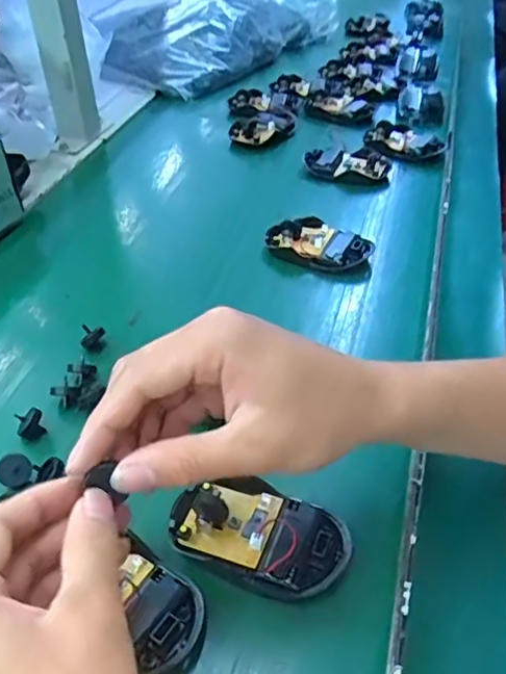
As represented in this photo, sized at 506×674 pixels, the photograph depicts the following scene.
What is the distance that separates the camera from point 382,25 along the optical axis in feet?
3.433

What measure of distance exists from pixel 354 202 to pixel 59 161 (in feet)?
1.122

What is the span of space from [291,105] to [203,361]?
0.646 meters

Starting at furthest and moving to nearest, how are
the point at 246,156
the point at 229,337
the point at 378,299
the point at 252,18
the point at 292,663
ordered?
the point at 252,18
the point at 246,156
the point at 378,299
the point at 292,663
the point at 229,337

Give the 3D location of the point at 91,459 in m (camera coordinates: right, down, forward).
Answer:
(-0.066, 0.050, 0.240)

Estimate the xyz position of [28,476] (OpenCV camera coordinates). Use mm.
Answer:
(-134, 84, 349)

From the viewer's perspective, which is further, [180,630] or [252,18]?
[252,18]

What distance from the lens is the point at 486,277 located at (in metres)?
0.501

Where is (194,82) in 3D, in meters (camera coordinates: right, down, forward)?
(-0.082, -0.353, 0.849)

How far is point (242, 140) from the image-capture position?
0.727m

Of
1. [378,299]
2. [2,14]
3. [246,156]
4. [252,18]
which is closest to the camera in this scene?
[378,299]

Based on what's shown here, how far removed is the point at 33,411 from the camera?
1.240 ft

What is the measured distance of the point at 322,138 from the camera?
0.678 meters

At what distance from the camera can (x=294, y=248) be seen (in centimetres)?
53.1

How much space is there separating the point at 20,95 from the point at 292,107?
0.338m

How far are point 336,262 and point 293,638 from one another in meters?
0.313

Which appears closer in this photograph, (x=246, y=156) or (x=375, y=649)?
(x=375, y=649)

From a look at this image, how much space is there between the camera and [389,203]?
1.992 feet

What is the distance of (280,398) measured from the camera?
23.8 cm

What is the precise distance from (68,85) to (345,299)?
1.411ft

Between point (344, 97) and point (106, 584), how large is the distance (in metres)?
0.741

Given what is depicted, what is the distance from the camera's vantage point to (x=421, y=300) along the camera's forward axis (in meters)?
0.504

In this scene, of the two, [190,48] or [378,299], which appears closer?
[378,299]
